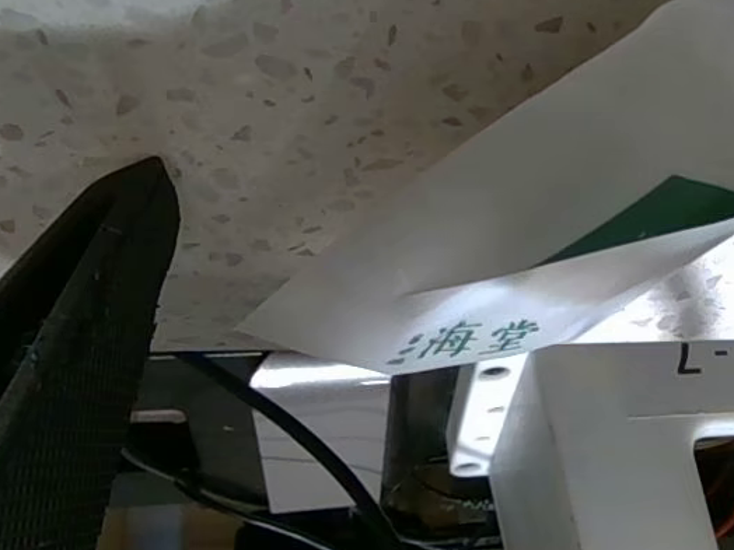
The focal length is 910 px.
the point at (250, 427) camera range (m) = 0.37
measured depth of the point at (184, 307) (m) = 0.16
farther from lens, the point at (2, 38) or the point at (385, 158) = point at (385, 158)
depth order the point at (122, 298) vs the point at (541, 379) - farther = point at (541, 379)
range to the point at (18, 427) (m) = 0.09
